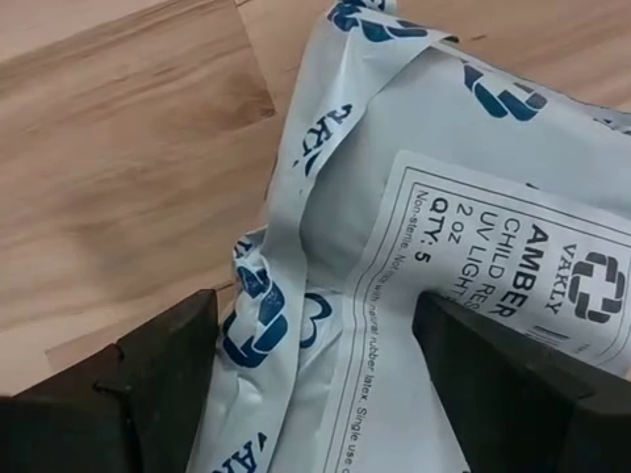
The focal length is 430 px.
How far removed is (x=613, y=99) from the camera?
0.467ft

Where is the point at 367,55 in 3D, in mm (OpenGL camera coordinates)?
(11, 37, -89)

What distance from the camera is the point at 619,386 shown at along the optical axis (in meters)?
0.07

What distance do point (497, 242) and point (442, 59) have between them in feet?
0.14

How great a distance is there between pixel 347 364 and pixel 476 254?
38 mm

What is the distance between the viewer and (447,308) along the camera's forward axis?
96 mm

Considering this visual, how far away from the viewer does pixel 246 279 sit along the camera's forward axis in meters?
0.10

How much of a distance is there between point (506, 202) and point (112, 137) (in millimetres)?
113

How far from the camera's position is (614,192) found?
103 millimetres

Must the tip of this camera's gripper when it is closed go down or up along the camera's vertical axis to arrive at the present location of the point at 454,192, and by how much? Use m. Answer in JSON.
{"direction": "up", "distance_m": 0.030}

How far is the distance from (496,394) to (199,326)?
58 mm

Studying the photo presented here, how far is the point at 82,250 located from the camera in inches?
5.18

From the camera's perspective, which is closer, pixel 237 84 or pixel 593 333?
pixel 593 333

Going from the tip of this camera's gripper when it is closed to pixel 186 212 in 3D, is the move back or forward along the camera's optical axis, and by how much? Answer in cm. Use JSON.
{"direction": "forward", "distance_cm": 2.4}

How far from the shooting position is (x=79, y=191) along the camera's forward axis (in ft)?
0.42

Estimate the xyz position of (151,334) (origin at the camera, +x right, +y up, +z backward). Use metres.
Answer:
(-0.030, -0.018, -0.077)

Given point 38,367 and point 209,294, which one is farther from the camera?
point 38,367

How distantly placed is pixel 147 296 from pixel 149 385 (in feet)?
0.26

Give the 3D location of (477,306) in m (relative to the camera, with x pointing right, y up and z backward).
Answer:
(0.038, -0.017, -0.102)

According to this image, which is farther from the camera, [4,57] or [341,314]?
[4,57]

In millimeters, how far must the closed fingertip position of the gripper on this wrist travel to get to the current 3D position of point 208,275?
47

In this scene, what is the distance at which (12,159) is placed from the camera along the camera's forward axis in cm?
12.7

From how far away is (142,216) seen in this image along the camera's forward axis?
0.434 feet

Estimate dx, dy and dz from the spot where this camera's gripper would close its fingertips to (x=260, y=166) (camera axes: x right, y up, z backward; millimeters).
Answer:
(-20, 42, -24)

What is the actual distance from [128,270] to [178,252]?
1.7cm
